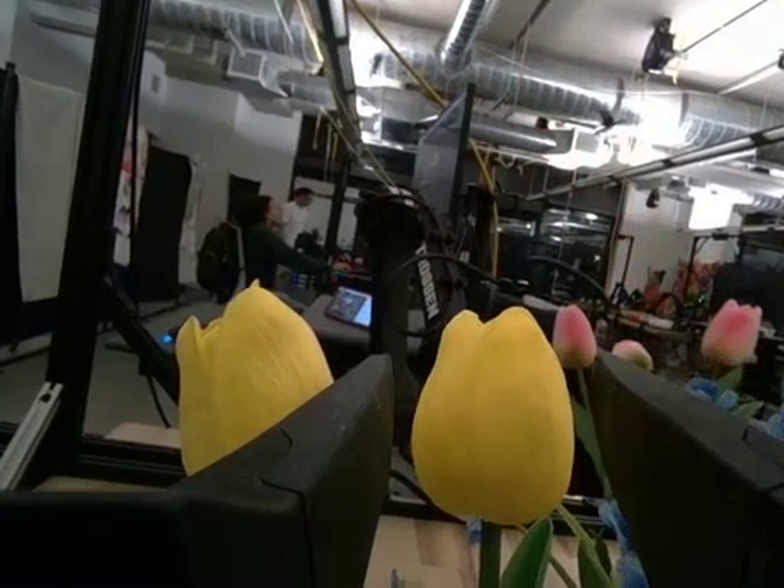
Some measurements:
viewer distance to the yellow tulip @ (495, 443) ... 11 cm
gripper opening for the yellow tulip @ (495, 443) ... 3 cm
